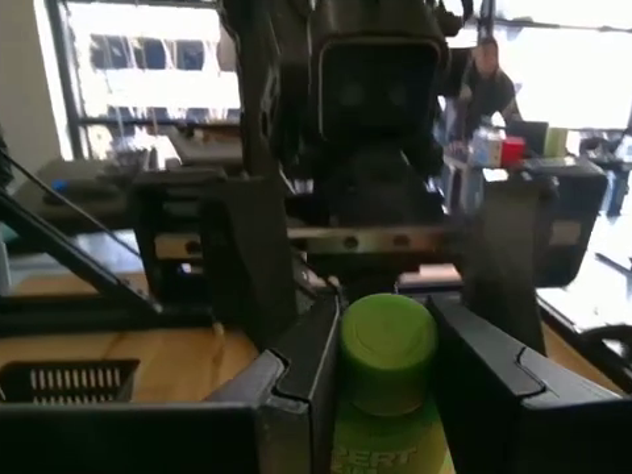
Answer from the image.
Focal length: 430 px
the surface at x=17, y=132 vs the surface at x=327, y=103 farther ... The surface at x=17, y=132.
depth to the surface at x=332, y=32 ... 14.1 cm.
the surface at x=390, y=364 distance to camera ... 8.2 cm.
